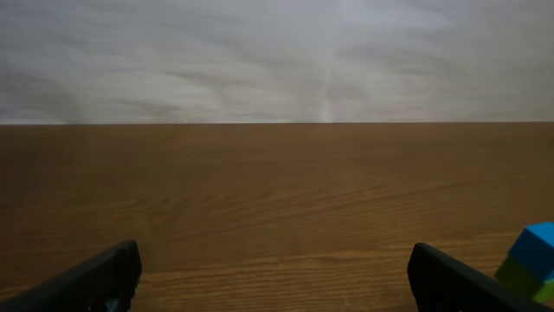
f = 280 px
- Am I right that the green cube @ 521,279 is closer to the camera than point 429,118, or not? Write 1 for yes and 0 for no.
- 1
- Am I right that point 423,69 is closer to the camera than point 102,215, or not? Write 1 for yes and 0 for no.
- 0
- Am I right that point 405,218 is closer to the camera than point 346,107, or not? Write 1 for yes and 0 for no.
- 1
